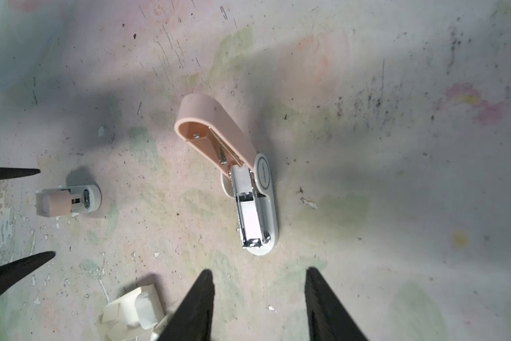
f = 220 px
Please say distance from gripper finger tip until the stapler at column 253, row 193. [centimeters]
5.9 cm.
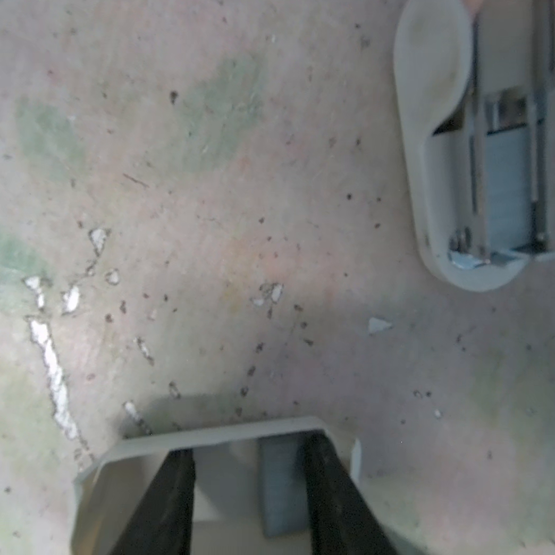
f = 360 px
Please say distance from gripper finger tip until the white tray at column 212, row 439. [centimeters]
1.0 cm.
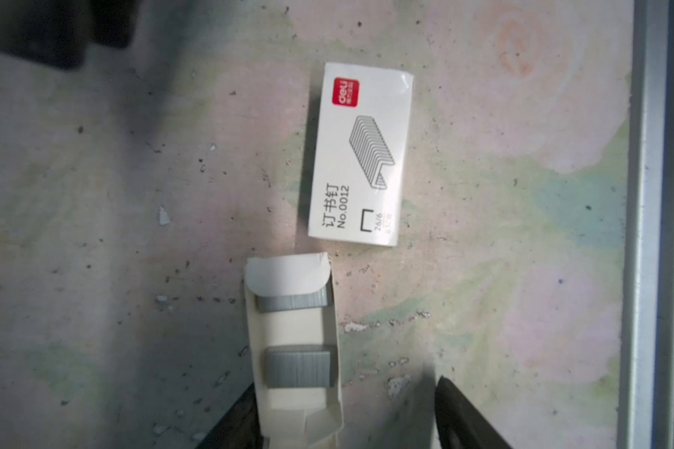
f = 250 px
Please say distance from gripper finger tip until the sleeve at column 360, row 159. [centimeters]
7.8 cm.
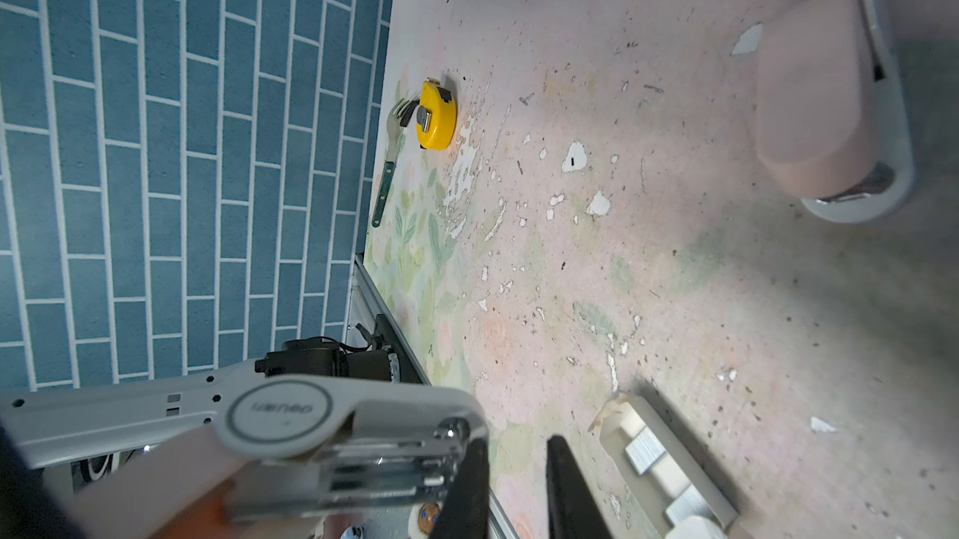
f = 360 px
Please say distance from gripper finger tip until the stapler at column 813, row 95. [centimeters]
11.7 cm.
